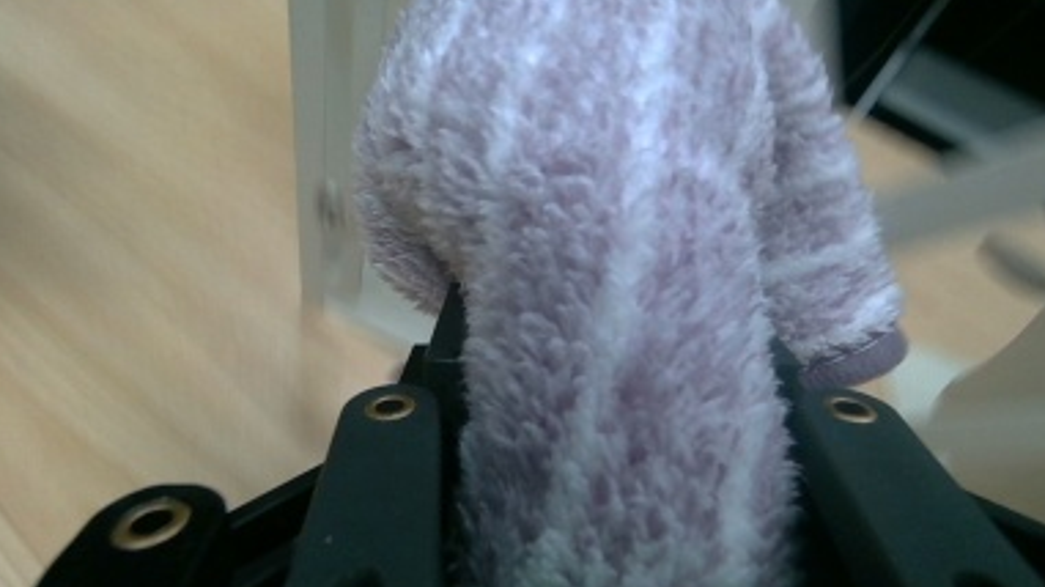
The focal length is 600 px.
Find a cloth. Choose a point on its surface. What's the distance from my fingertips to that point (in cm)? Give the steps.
Where the fingertips would meet: pixel (583, 328), depth ≈ 11.2 cm
Cloth: pixel (615, 240), depth ≈ 6.9 cm
Forward = object depth − fingertip depth = 6.9 − 11.2 = -4.3 cm
Right of the fingertips ≈ 0.0 cm
Down from the fingertips ≈ -1.3 cm
Distance = √(forward² + right² + down²) = √((-4.3)² + 0.0² + (-1.3)²) = 4.5 cm
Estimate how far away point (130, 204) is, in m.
0.190
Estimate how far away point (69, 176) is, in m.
0.191
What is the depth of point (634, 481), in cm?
6.2
